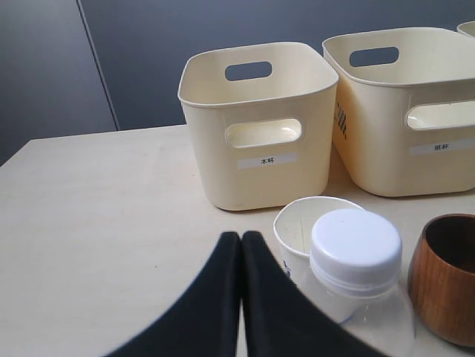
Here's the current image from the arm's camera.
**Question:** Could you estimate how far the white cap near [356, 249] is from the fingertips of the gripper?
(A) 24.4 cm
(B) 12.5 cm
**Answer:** B

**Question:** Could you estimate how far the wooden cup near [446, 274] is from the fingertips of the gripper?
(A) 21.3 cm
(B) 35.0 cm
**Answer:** A

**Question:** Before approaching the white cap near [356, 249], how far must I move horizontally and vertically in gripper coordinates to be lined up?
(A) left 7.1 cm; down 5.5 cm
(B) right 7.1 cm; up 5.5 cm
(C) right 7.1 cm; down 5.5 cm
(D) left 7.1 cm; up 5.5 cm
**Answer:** C

